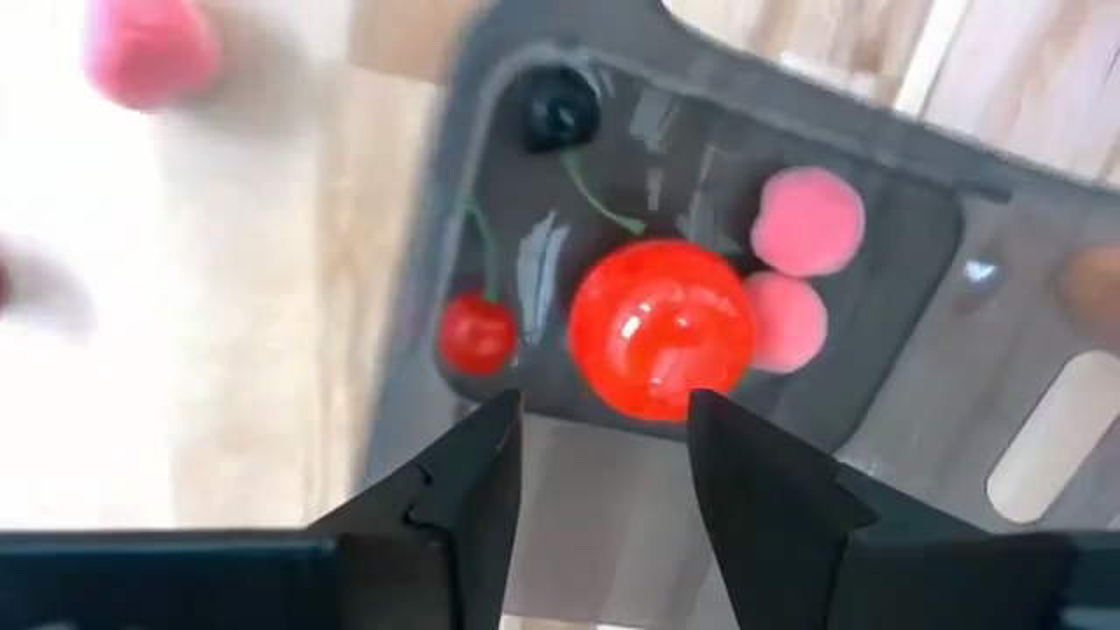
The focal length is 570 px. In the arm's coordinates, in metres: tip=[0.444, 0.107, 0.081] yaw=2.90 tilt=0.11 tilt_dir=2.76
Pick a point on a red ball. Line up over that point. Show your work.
Red ball: pixel (662, 324)
Spot straight below the gripper: (575, 307)
Gap right in the image: about 0.023 m
Gap up in the image: about -0.001 m
Image right, in the arm's axes = (cos(yaw), sin(yaw)) = (cos(2.90), sin(2.90)) = (-0.971, 0.239)
Image up, in the arm's axes = (-sin(yaw), cos(yaw)) = (-0.239, -0.971)
Move = gap right * image right + gap up * image up = 0.023 * (-0.971, 0.239) + (-0.001) * (-0.239, -0.971) = (-0.022, 0.006) m
New position = tip + move = (0.444, 0.107) + (-0.022, 0.006) = (0.422, 0.113) m
Distance to move = sqrt((-0.022)^2 + 0.006^2) = 0.023 m
Lined up before the move (within 0.02 m)? 0.023 >= 0.02, so no
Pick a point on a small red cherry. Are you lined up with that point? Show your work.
Small red cherry: pixel (476, 322)
Spot straight below the gripper: (575, 307)
Gap right in the image: about -0.030 m
Gap up in the image: about -0.005 m
Image right, in the arm's axes = (cos(yaw), sin(yaw)) = (cos(2.90), sin(2.90)) = (-0.971, 0.239)
Image up, in the arm's axes = (-sin(yaw), cos(yaw)) = (-0.239, -0.971)
Move = gap right * image right + gap up * image up = -0.030 * (-0.971, 0.239) + (-0.005) * (-0.239, -0.971) = (0.030, -0.002) m
New position = tip + move = (0.444, 0.107) + (0.030, -0.002) = (0.474, 0.105) m
Distance to move = sqrt(0.030^2 + (-0.002)^2) = 0.030 m
Lined up (within 0.02 m)? 0.030 >= 0.02, so no
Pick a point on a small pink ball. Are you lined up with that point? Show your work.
Small pink ball: pixel (791, 314)
Spot straight below the gripper: (575, 307)
Gap right in the image: about 0.068 m
Gap up in the image: about -0.006 m
Image right, in the arm's axes = (cos(yaw), sin(yaw)) = (cos(2.90), sin(2.90)) = (-0.971, 0.239)
Image up, in the arm's axes = (-sin(yaw), cos(yaw)) = (-0.239, -0.971)
Move = gap right * image right + gap up * image up = 0.068 * (-0.971, 0.239) + (-0.006) * (-0.239, -0.971) = (-0.065, 0.022) m
New position = tip + move = (0.444, 0.107) + (-0.065, 0.022) = (0.379, 0.129) m
Distance to move = sqrt((-0.065)^2 + 0.022^2) = 0.069 m
Lined up (within 0.02 m)? 0.069 >= 0.02, so no
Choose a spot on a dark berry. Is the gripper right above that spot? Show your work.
Dark berry: pixel (562, 104)
Spot straight below the gripper: (575, 307)
Gap right in the image: about -0.003 m
Gap up in the image: about 0.057 m
Image right, in the arm's axes = (cos(yaw), sin(yaw)) = (cos(2.90), sin(2.90)) = (-0.971, 0.239)
Image up, in the arm's axes = (-sin(yaw), cos(yaw)) = (-0.239, -0.971)
Move = gap right * image right + gap up * image up = -0.003 * (-0.971, 0.239) + 0.057 * (-0.239, -0.971) = (-0.011, -0.056) m
New position = tip + move = (0.444, 0.107) + (-0.011, -0.056) = (0.433, 0.051) m
Distance to move = sqrt((-0.011)^2 + (-0.056)^2) = 0.057 m
Lined up (within 0.02 m)? 0.057 >= 0.02, so no
